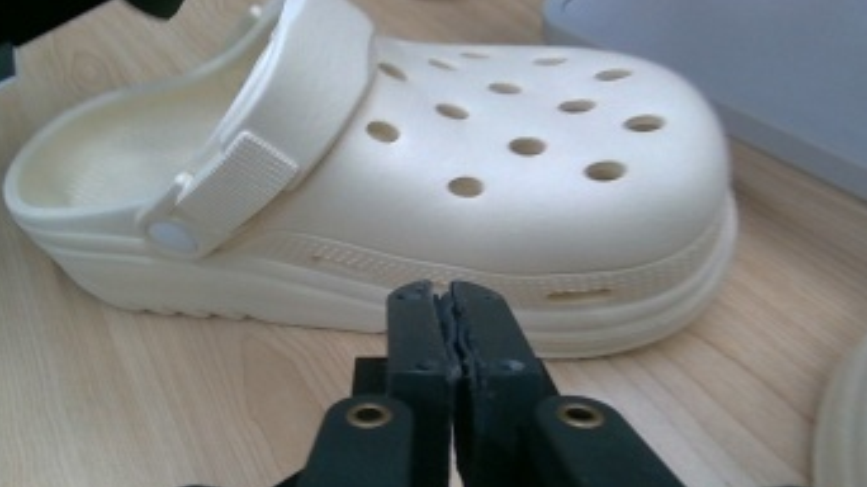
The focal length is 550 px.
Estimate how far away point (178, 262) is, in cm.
19.3
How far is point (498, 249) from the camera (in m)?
0.153
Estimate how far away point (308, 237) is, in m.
0.169
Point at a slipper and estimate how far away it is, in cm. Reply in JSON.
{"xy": [356, 163], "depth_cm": 15.1}
